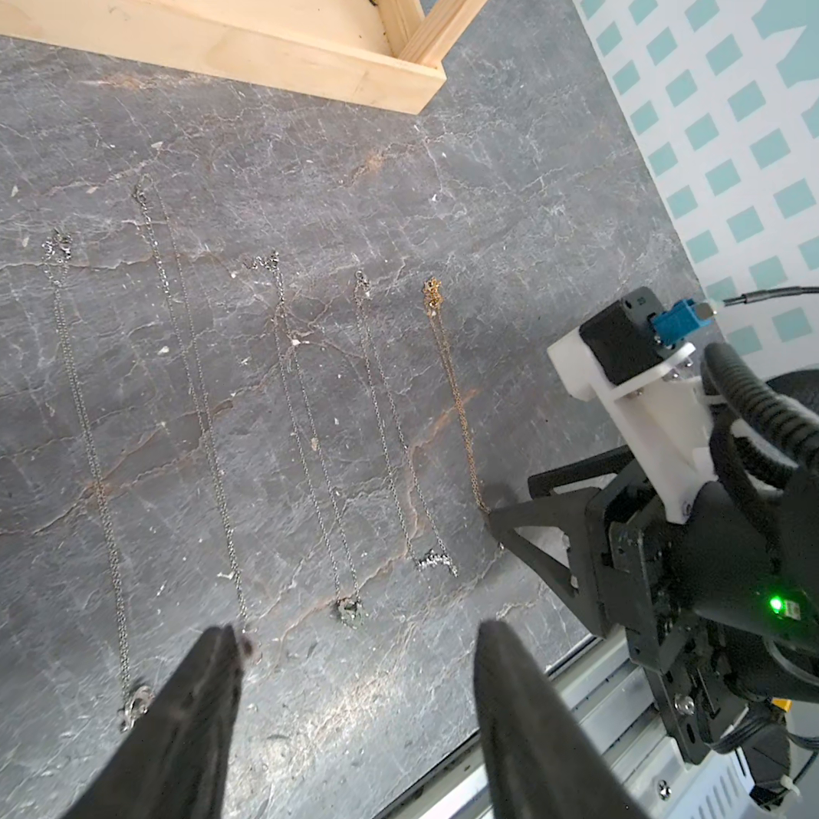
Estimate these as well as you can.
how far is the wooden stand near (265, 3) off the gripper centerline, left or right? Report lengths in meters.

0.057 meters to the left.

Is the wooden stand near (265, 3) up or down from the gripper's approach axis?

Up.

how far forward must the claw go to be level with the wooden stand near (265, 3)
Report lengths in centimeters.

36.9 centimeters.

